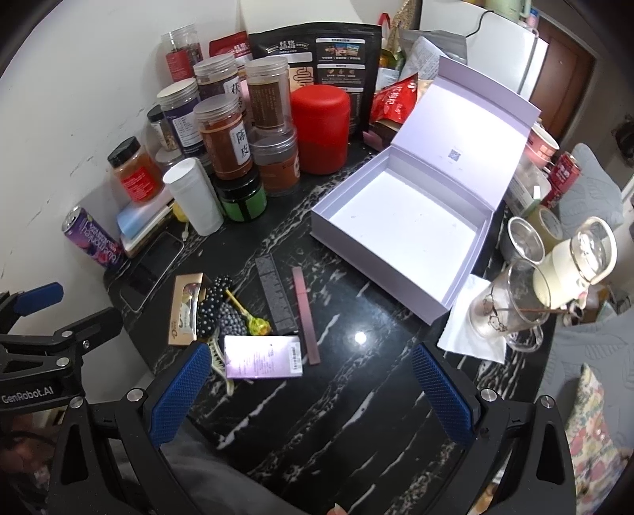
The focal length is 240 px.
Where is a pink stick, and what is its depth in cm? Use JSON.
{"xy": [306, 317], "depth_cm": 30.1}
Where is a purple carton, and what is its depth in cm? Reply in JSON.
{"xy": [263, 357], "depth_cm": 26.3}
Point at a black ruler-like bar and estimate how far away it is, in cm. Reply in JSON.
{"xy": [275, 295], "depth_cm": 30.8}
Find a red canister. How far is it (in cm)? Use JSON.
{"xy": [321, 131], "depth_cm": 34.0}
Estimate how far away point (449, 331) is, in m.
0.289
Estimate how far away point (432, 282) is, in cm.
32.5
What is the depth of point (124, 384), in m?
0.550
